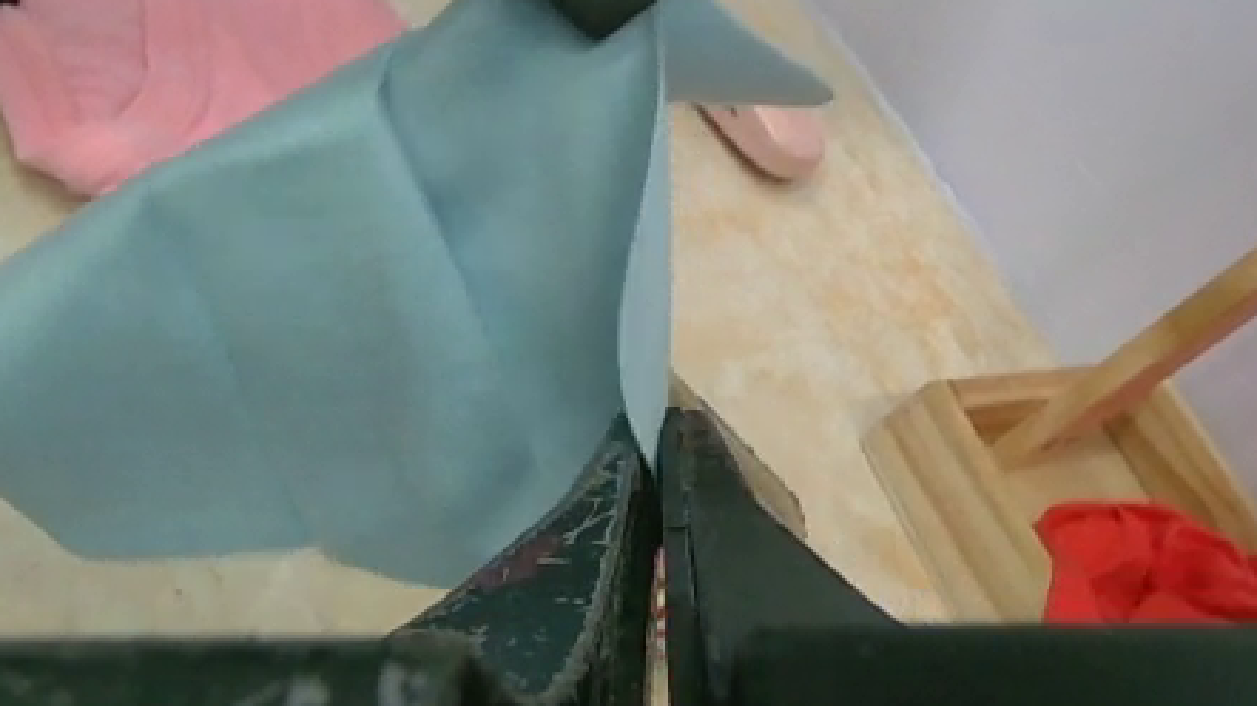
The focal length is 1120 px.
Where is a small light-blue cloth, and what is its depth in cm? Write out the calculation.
Pixel: (359, 328)
Edge pixels: (43, 529), (811, 74)
Size in the image = sqrt((811 - 43)^2 + (529 - 74)^2) = 893 px
True size: about 13.1 cm
Distance from the camera = focal length * true size / size in the image = 1120 * 13.1 / 893 = 16.4 cm
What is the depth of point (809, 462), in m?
0.517
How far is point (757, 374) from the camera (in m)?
0.535
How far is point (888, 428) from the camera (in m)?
0.534
